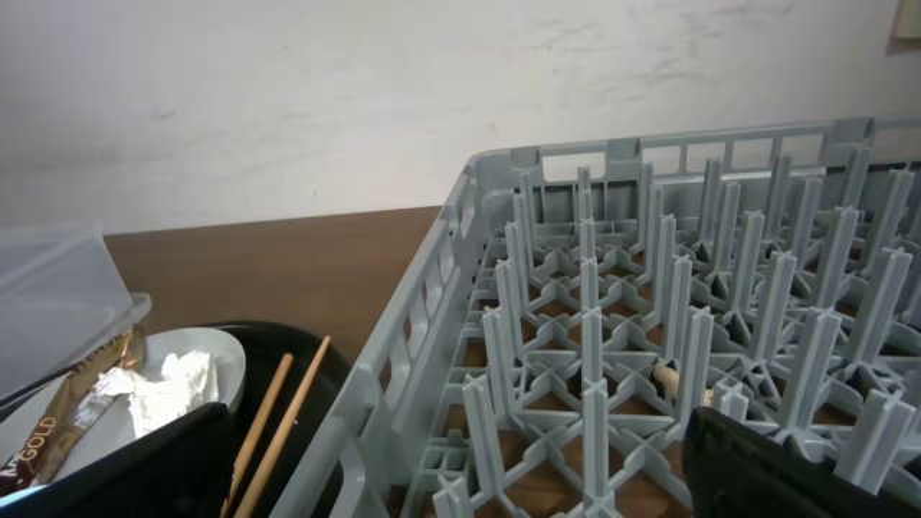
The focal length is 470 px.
Give the distance from the end effector fingertips to the white tissue at <164, 400>.
a) 19.6 centimeters
b) 31.4 centimeters
b
